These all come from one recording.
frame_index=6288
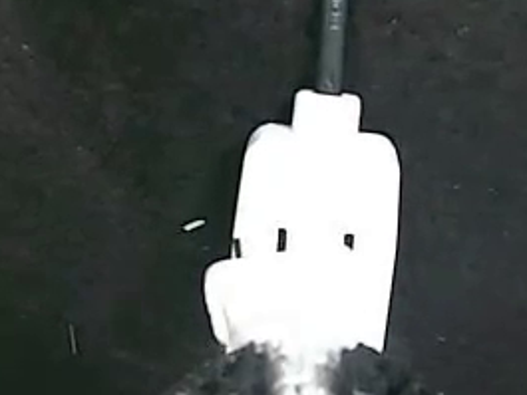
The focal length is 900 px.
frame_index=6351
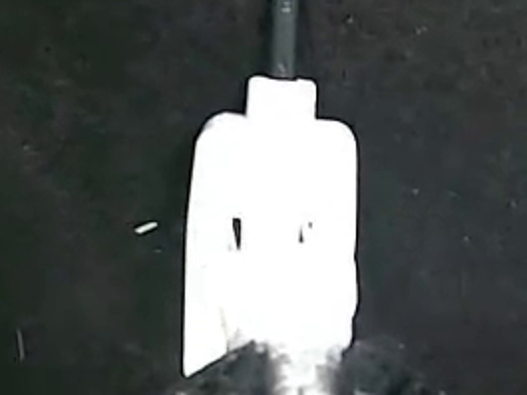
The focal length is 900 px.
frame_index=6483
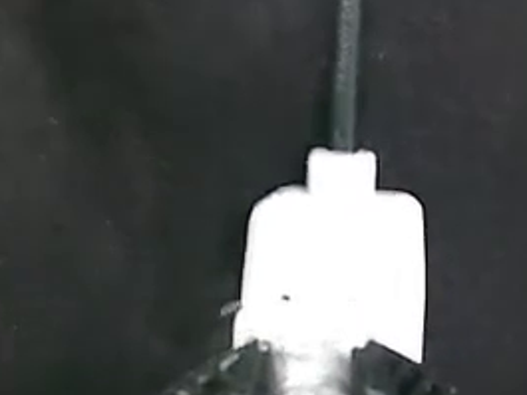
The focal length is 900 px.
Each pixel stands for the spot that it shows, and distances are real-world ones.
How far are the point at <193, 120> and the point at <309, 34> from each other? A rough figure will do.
roughly 2 cm
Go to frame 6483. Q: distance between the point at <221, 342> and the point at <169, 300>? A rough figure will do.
About 1 cm apart.
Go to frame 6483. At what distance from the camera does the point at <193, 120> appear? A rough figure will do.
Roughly 15 cm.
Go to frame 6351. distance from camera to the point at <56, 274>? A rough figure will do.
I'd estimate 18 cm.
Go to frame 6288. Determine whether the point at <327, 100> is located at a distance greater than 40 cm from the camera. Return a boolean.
false
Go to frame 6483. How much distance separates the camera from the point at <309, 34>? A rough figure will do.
I'd say 14 cm.
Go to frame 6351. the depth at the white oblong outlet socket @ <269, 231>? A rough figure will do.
It's about 15 cm away.
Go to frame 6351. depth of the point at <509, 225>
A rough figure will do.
I'd estimate 17 cm.
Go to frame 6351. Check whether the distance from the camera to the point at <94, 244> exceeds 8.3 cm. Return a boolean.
true
